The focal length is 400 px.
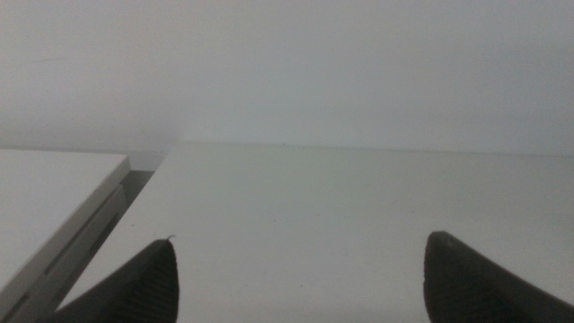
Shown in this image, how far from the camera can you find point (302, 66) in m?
0.594

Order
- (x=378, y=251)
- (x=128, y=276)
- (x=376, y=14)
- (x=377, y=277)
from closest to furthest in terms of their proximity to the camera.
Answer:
(x=128, y=276)
(x=377, y=277)
(x=378, y=251)
(x=376, y=14)

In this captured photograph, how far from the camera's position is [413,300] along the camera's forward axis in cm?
35.9

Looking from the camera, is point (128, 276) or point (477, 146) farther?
point (477, 146)

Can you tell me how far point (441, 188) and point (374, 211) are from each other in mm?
112

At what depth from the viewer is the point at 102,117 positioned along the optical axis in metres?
0.649

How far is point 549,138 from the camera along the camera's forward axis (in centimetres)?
62.7

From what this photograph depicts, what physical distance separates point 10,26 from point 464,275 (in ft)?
2.303

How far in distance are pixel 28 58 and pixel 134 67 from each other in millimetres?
160

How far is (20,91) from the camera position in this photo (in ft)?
2.080

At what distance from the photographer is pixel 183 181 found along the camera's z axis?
0.538 metres

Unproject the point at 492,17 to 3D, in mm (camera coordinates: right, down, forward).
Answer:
(271, -197, 550)

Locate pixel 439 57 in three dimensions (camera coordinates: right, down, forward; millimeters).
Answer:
(211, -150, 579)

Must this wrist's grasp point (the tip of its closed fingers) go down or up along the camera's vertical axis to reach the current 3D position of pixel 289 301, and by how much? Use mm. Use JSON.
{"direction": "down", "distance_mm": 92}

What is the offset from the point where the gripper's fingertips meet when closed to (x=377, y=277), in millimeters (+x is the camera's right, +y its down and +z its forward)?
(77, 79, 265)

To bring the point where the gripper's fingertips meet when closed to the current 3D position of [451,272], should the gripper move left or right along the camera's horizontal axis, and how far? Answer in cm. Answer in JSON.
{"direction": "right", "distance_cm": 3.6}

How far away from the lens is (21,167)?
562mm

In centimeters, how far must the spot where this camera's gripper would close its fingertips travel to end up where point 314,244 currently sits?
31.2

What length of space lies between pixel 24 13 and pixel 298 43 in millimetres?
392

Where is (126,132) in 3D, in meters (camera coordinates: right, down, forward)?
(-0.266, -0.050, 0.658)

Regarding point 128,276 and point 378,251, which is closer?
point 128,276

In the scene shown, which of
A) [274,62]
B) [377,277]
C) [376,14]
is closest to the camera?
[377,277]

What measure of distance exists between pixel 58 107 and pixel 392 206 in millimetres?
531

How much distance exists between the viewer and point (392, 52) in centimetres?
57.9

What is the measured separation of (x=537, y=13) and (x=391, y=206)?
33.2 cm

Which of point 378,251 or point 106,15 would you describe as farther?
point 106,15

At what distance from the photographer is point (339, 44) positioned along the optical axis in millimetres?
577
